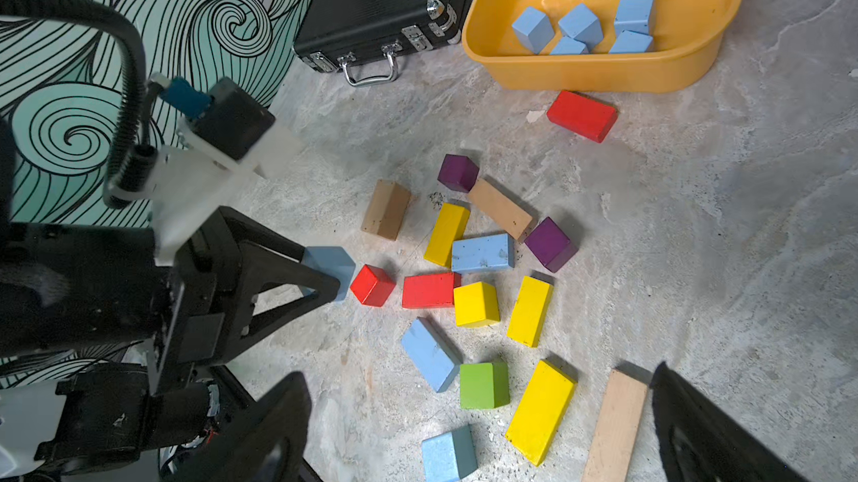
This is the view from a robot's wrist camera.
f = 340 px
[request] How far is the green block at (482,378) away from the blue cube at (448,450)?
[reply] Between the green block at (482,378) and the blue cube at (448,450), the distance is 2.2 in.
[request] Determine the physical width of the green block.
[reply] The green block is roughly 1.5 in across.
